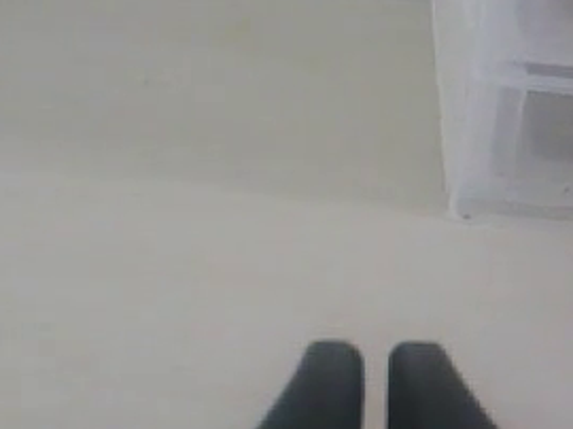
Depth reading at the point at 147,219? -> Roughly 45.5 cm.
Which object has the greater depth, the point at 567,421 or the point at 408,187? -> The point at 408,187 lies farther out.
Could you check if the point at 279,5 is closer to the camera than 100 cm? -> yes
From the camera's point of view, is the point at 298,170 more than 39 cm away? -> yes
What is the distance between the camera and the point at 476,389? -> The camera is 37.7 cm from the point at 476,389.
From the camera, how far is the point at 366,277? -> I'd say 43.0 cm.
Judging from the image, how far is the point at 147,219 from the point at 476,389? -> Roughly 16.2 cm in a straight line.
